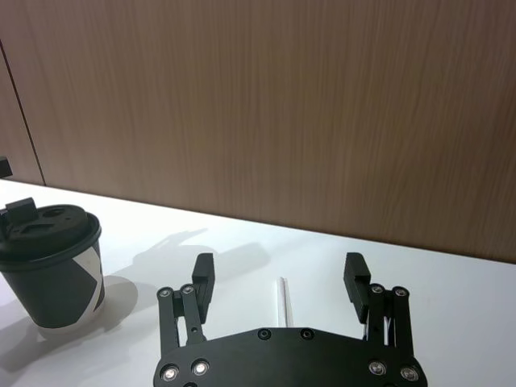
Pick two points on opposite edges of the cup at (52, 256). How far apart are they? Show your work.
Actual size ≈ 11.9 cm
Opposite edges: (52, 205), (52, 332)
Size in pixels = 332 − 205 = 127 px
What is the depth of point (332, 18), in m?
0.347
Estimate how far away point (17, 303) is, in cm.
33.2
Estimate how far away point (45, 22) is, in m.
0.470
